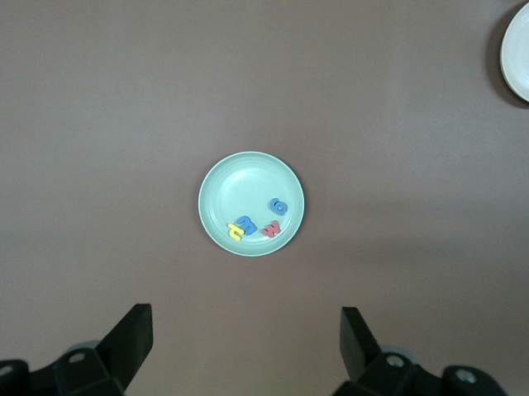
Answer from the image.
Ignore everything else; how wide is the green plate near (240, 181)?

Approx. 20.0 centimetres

Where along the depth axis is the green plate near (240, 181), counting from the camera?

Approx. 62.0 centimetres

